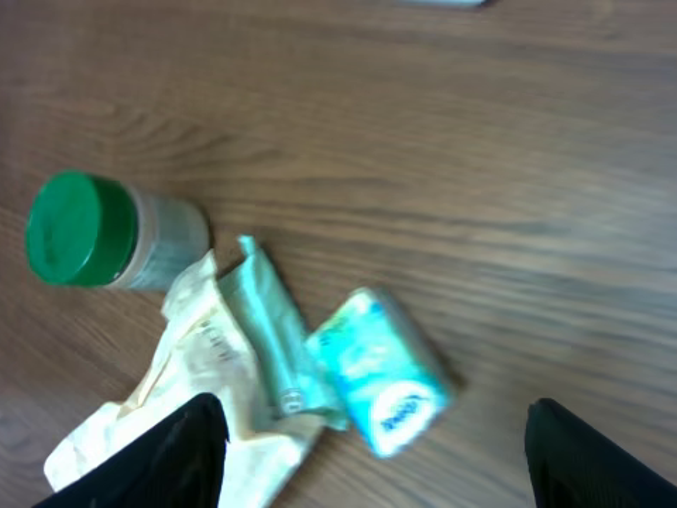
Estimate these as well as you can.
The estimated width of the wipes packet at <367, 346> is 0.049 meters.
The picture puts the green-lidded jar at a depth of 0.251 meters.
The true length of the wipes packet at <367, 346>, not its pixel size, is 0.074 meters.
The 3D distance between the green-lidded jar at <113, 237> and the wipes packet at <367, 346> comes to 0.152 meters.
